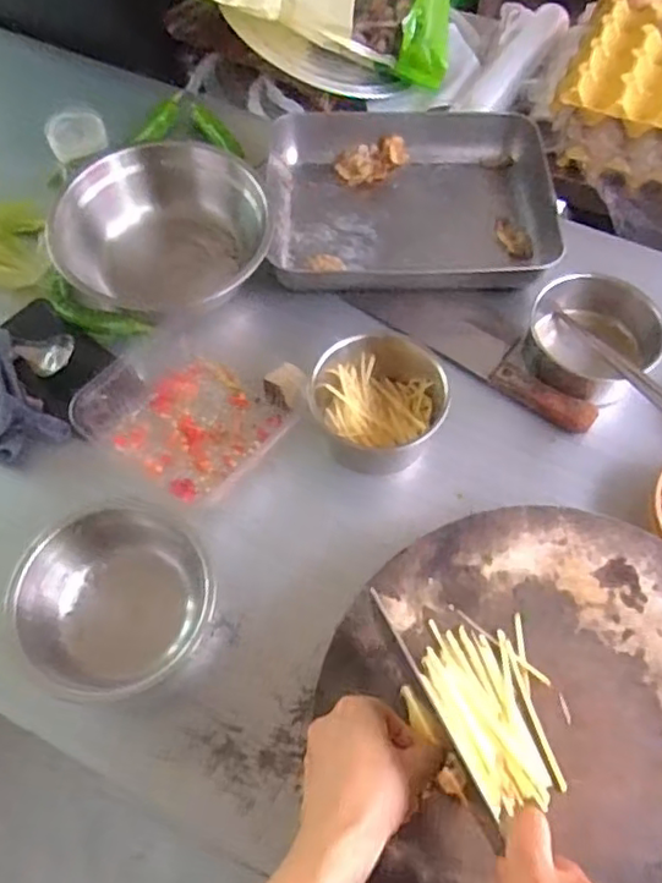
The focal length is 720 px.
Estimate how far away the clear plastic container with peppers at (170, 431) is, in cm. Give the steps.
Edge pixels: (74, 407), (290, 408)
Actual size ≈ 19.4 cm
Size in pixels = √((290 - 74)² + (408 - 407)²) = 216 px
Depth = focal length · actual size / size in pixels = 720 · 19.4 / 216 = 64.7 cm
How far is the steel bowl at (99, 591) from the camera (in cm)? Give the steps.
Edge pixels: (6, 603), (215, 603)
Actual size ≈ 16.0 cm
Size in pixels = 215 - 6 = 209 px
Depth = focal length · actual size / size in pixels = 720 · 16.0 / 209 = 55.1 cm
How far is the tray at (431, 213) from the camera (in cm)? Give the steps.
Edge pixels: (270, 205), (557, 201)
Actual size ≈ 31.1 cm
Size in pixels = √((557 - 270)² + (205 - 201)²) = 287 px
Depth = focal length · actual size / size in pixels = 720 · 31.1 / 287 = 78.0 cm
